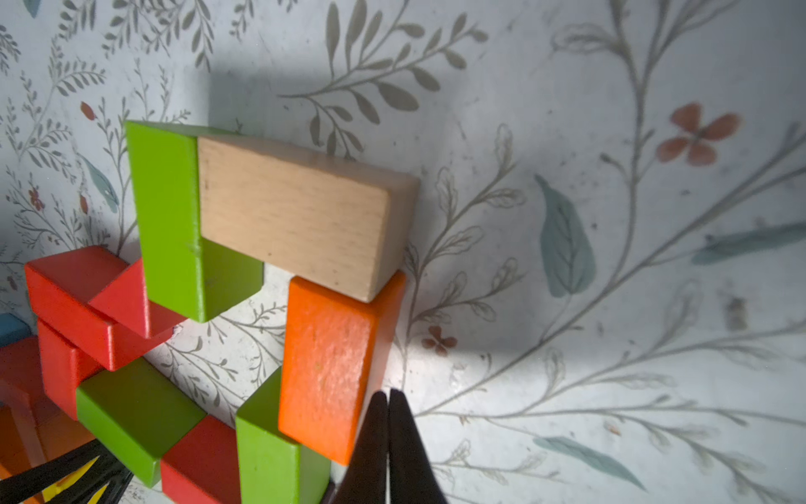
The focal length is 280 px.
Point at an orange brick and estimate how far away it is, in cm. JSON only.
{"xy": [327, 370], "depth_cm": 8.9}
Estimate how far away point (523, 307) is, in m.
0.091
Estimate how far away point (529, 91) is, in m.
0.076
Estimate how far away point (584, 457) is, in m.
0.098
